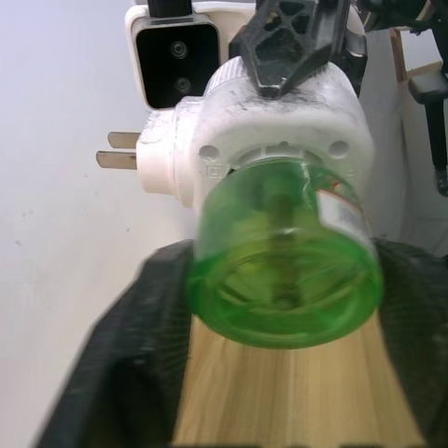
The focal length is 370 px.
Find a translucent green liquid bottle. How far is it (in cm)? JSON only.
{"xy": [287, 274], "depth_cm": 8.0}
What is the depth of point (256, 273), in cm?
7.9
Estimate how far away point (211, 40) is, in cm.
17.1
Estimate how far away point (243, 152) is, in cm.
9.6
